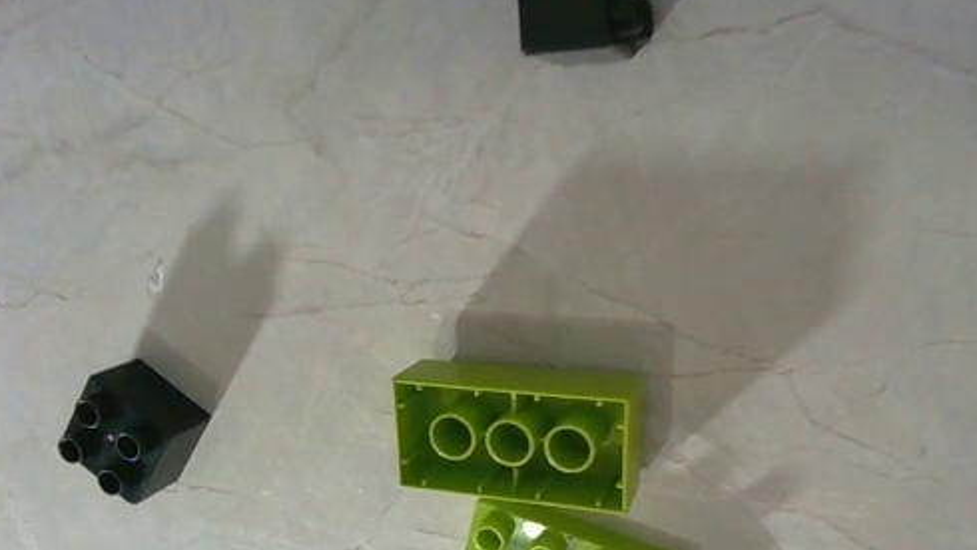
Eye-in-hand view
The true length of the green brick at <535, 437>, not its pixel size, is 6 cm.
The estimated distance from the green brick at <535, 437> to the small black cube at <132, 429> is 13 cm.
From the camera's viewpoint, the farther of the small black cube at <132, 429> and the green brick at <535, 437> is the small black cube.
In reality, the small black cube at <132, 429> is 4 cm wide.
